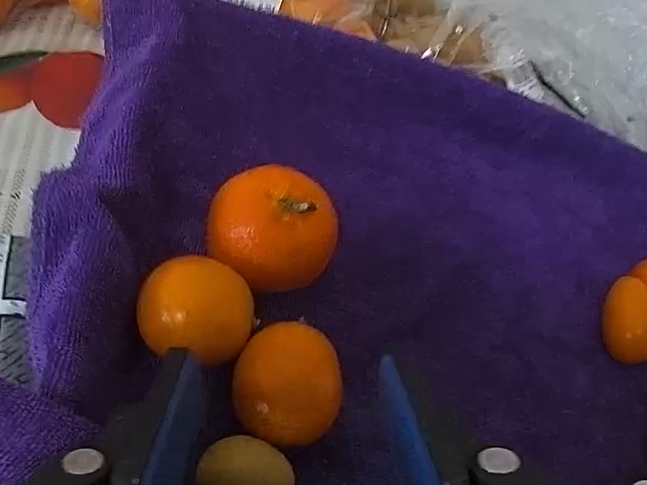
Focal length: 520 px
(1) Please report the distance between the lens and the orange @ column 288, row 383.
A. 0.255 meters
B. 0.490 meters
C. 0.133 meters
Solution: C. 0.133 meters
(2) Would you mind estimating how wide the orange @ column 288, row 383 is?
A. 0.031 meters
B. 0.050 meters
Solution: A. 0.031 meters
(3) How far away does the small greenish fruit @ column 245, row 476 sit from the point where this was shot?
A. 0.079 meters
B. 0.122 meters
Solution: B. 0.122 meters
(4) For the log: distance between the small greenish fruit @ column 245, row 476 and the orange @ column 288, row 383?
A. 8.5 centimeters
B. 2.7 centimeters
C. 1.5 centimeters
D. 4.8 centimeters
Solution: B. 2.7 centimeters
